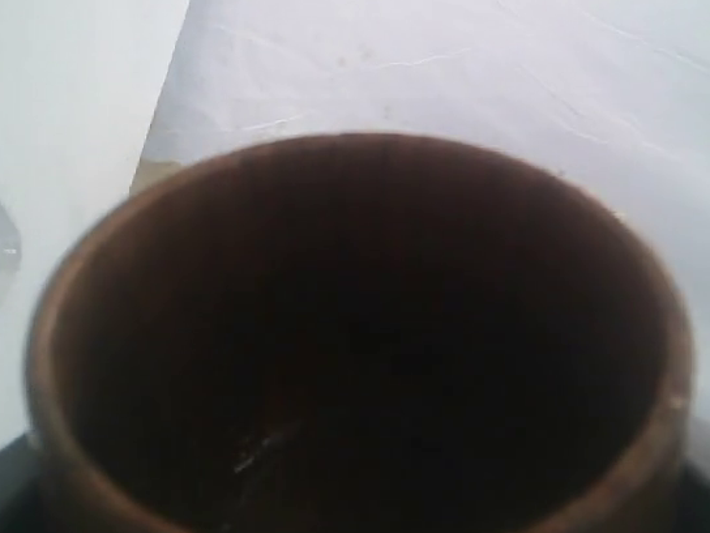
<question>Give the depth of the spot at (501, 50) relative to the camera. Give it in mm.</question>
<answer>About 670 mm from the camera.</answer>
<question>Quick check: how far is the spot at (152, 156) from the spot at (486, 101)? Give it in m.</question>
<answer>It's about 0.35 m.</answer>
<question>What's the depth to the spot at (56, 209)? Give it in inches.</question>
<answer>It's about 18 in away.</answer>
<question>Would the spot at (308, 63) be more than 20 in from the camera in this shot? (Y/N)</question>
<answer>Y</answer>
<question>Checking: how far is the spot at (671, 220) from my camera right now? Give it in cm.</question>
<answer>59 cm or so.</answer>
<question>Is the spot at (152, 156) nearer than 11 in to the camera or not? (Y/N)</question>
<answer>N</answer>
